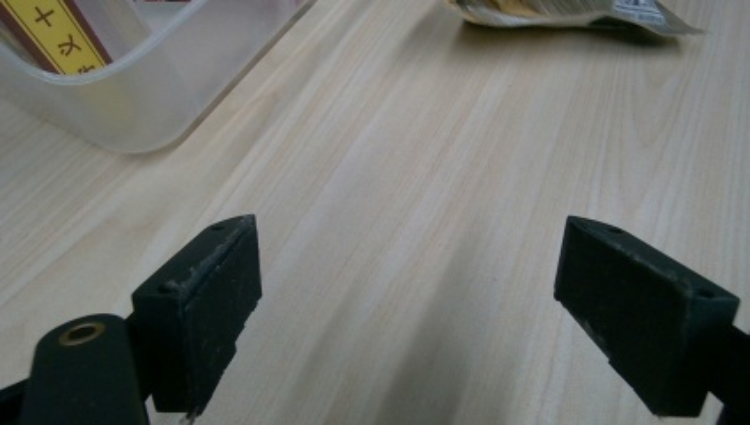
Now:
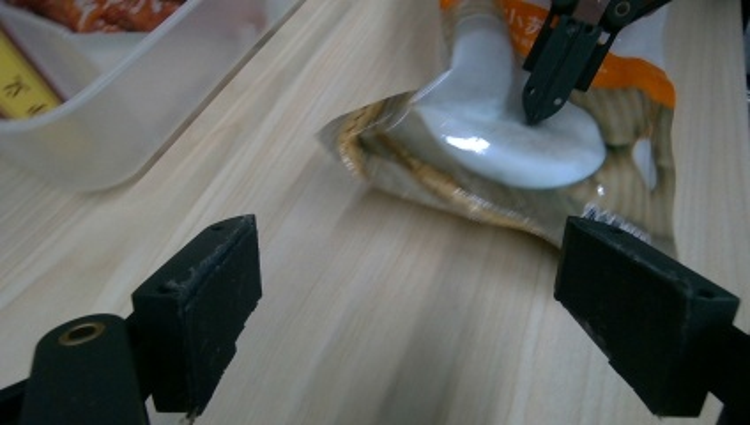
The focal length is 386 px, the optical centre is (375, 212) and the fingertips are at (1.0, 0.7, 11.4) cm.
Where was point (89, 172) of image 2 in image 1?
[132, 135]
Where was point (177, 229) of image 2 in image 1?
[217, 194]
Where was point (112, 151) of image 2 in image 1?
[156, 114]
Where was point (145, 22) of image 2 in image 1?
out of view
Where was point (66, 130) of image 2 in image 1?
[113, 89]
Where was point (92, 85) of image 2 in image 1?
[142, 45]
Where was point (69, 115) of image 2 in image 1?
[118, 74]
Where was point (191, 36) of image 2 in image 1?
[234, 2]
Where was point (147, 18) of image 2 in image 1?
out of view
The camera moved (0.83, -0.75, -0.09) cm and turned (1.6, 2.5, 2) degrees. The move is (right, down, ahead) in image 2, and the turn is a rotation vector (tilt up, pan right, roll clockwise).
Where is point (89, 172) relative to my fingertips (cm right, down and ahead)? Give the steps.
Same point in image 1: (132, 135)
Lens distortion: small
Without the rotation = (132, 135) rotated by (-1.6, -2.5, -2) degrees = (107, 153)
Parallax in y = 153 - 172 = -19 px
Pixels from centre = 153 - 212 = -59 px
Depth = (focal length * move down - pixels from centre * move ahead) / parallax = (386 * (-0.75) - (-59) * (-0.09)) / (-19) = (-289.5 - 5.31) / (-19) = -294.81 / (-19) = 15.5 cm
Right of the camera = (x - centre x) * depth / focal length = (89 - 375) * 15.5 / 386 = -11.5 cm
Down from the camera = (y - centre y) * depth / focal length = (172 - 212) * 15.5 / 386 = -1.6 cm
From the fingertips = (right, down, depth) - fingertips = (-11.5, -1.6, 15.5) - (1.0, 0.7, 11.4) = (-12.5, -2.3, 4.1) cm
Between the fingers? no
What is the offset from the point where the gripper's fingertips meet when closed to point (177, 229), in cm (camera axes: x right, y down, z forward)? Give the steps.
Same point in image 1: (217, 194)
Lens distortion: small
Without the rotation = (217, 194) rotated by (-1.6, -2.5, -2) degrees = (197, 210)
Parallax in x = 197 - 177 = 20 px
Pixels from centre = 197 - 375 = -178 px
Depth = (focal length * move right - pixels from centre * move ahead) / parallax = (386 * 0.83 - (-178) * (-0.09)) / 20 = (320.38 - 16.02) / 20 = 304.36 / 20 = 15.2 cm
Right of the camera = (x - centre x) * depth / focal length = (177 - 375) * 15.2 / 386 = -7.8 cm
Down from the camera = (y - centre y) * depth / focal length = (229 - 212) * 15.2 / 386 = 0.7 cm
From the fingertips = (right, down, depth) - fingertips = (-7.8, 0.7, 15.2) - (1.0, 0.7, 11.4) = (-8.8, 0.0, 3.8) cm
Between the fingers? no
